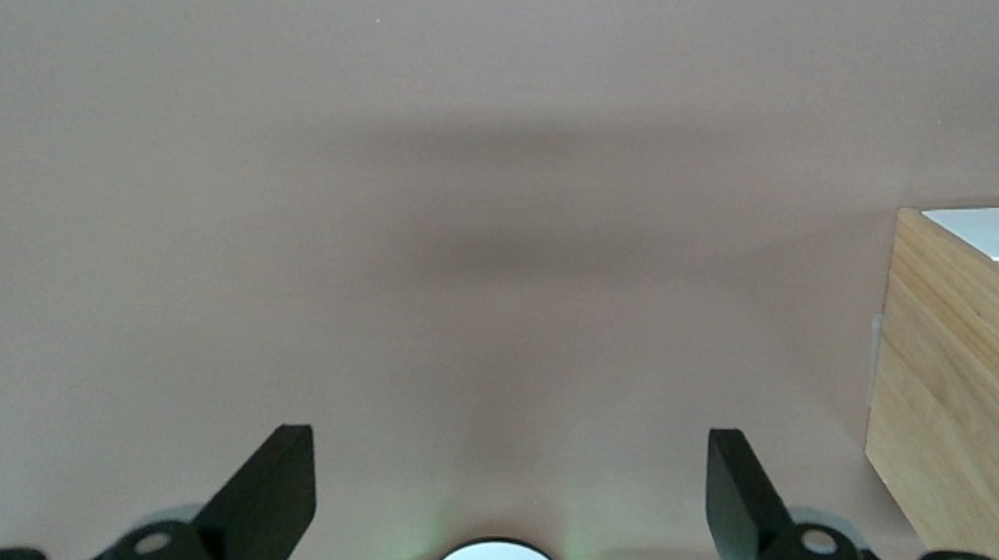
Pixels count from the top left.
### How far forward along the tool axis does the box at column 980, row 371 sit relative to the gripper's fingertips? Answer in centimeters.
That'd be 28.8 centimeters.

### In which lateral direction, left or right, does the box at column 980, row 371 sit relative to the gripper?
Pretty sure it's right.

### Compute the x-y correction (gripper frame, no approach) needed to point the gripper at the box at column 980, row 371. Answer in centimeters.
It's 30.5 centimeters to the right and 9.0 centimeters down.

